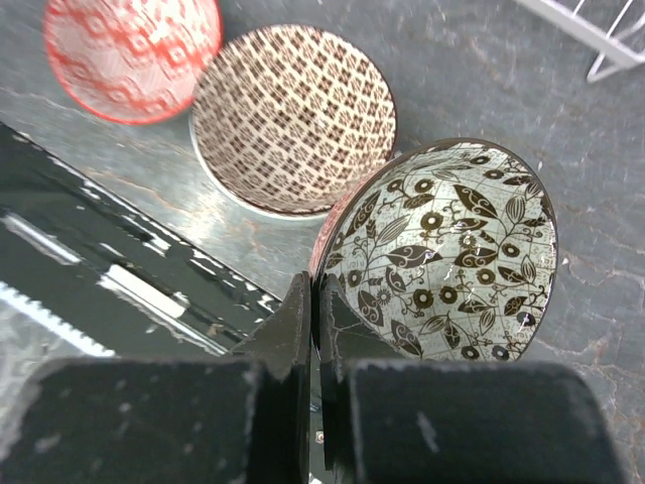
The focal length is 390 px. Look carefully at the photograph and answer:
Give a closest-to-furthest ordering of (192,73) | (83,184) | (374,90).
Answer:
(374,90) < (192,73) < (83,184)

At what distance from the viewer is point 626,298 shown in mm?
312

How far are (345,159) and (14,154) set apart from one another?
276mm

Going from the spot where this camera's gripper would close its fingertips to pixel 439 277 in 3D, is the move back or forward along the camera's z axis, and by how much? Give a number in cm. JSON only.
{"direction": "forward", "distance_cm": 3.6}

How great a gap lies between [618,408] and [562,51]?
0.948 feet

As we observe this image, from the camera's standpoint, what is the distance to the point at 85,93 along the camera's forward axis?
26.7 cm

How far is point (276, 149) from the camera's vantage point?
0.265 m

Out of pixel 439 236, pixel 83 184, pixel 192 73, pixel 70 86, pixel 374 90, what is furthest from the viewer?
pixel 83 184

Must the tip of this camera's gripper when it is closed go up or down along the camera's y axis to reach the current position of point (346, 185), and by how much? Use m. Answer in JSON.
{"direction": "up", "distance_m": 0.053}

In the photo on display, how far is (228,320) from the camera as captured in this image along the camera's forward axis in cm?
32.5

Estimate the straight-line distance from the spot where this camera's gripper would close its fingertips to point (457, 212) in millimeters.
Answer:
74

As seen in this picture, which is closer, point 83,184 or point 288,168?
point 288,168

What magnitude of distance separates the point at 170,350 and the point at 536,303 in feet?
0.906

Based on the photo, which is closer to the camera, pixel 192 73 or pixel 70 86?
pixel 70 86

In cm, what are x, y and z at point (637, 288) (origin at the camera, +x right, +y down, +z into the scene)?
(25.2, 3.6, 31.1)

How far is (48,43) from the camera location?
0.258 meters

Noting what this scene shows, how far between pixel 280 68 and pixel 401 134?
111 millimetres

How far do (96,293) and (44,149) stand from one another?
0.126 metres

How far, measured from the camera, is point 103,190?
1.056 ft

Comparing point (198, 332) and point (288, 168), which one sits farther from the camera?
point (198, 332)

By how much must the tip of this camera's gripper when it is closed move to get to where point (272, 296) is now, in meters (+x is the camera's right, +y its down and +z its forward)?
(-0.039, 0.027, 0.173)

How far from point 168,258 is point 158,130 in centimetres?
10.4

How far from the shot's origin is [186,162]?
31.8 centimetres

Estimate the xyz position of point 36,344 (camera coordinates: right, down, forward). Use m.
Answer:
(-0.242, 0.086, 0.330)

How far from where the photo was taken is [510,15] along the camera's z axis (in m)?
0.299

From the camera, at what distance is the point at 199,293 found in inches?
12.77

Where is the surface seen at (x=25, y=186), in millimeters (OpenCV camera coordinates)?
(-245, -47, 322)
